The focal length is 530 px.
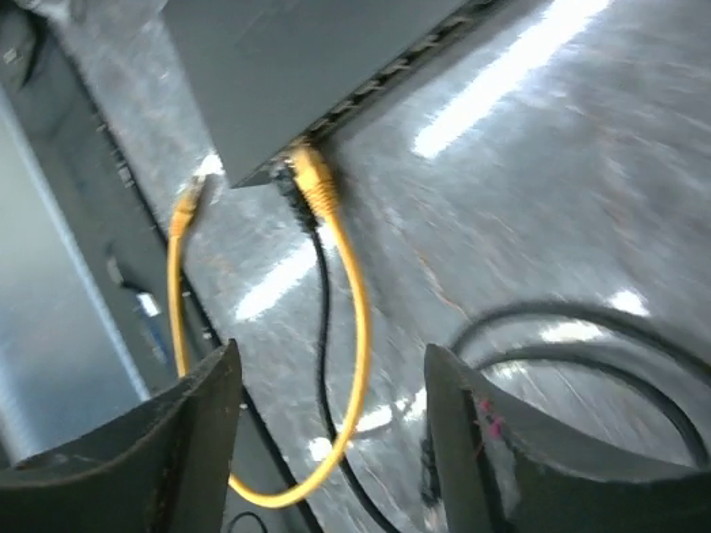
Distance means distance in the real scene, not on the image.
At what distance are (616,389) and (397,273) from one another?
0.101 meters

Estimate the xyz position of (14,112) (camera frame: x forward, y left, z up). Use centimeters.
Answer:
(46.5, 30.3, 13.7)

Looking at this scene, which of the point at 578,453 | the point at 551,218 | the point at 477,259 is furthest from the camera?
the point at 477,259

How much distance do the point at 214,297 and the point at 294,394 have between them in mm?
84

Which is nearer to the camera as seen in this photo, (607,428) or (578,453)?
(578,453)

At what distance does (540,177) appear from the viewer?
19.7 centimetres

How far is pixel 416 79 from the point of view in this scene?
220mm

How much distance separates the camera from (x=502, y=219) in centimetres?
21.0

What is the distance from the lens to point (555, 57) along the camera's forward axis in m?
0.186

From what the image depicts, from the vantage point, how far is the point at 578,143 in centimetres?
18.7

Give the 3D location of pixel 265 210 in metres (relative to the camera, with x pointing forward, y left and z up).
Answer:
(0.293, 0.049, 0.031)

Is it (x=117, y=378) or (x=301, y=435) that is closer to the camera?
(x=301, y=435)

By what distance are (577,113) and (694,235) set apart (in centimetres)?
5.5

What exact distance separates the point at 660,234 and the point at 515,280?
0.053 m

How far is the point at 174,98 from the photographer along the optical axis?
12.73 inches

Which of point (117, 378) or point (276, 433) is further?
point (117, 378)

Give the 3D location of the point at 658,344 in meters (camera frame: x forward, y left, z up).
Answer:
(0.182, -0.103, -0.027)

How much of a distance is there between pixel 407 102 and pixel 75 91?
0.293 metres

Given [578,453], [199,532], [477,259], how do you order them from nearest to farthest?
[578,453], [199,532], [477,259]

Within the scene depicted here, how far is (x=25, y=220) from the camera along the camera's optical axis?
505 mm

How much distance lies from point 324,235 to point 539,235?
108 millimetres

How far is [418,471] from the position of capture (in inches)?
10.44

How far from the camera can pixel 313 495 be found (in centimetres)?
32.3
